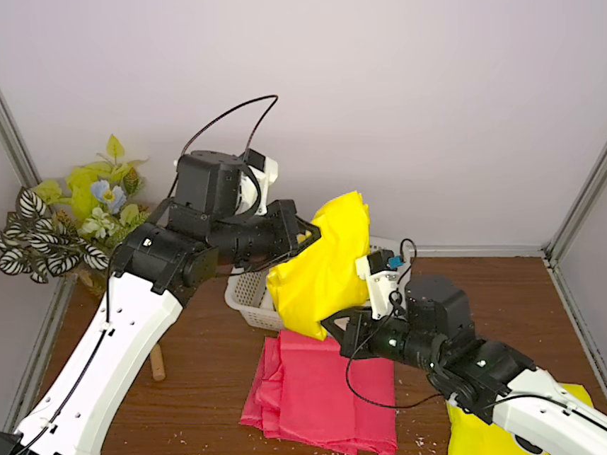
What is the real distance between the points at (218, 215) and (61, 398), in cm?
23.9
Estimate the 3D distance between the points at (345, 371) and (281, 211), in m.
0.220
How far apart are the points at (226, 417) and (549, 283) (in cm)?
80.8
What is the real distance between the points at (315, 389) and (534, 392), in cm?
47.6
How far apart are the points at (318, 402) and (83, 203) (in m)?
0.587
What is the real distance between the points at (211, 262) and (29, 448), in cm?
23.8
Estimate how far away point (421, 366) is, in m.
0.629
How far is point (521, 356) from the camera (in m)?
0.565
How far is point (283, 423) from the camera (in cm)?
90.0
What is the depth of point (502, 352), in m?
0.572
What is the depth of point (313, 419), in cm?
90.0
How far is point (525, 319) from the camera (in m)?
1.110
